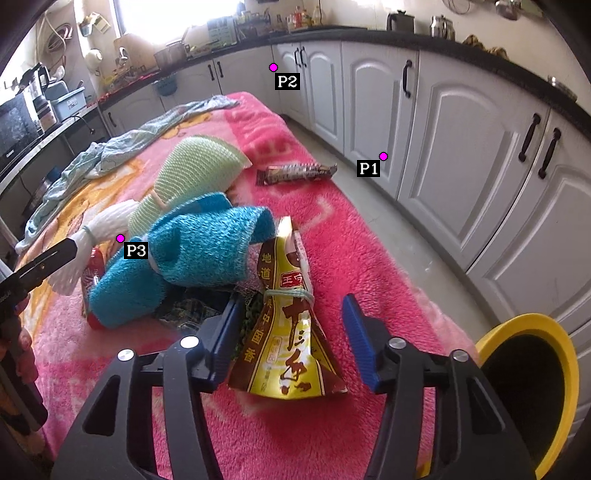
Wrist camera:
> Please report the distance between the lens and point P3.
8.4 inches
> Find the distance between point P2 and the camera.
49.7 inches
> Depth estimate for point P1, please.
31.4 inches
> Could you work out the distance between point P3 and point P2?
64.2 inches
